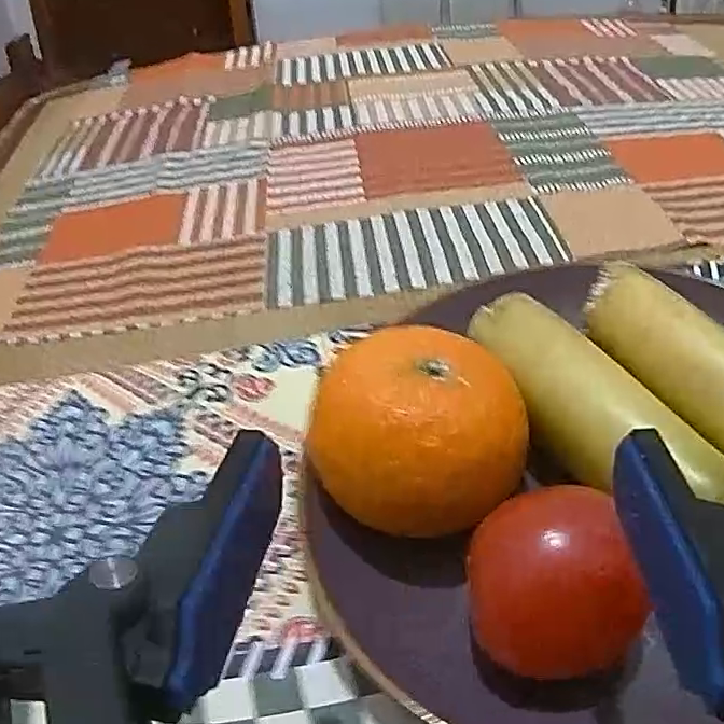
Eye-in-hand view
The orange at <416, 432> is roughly 6.0 cm across.
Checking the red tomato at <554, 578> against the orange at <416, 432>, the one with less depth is the red tomato.
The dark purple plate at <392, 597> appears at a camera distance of 16.6 cm.
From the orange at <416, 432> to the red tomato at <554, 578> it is 5.2 cm.
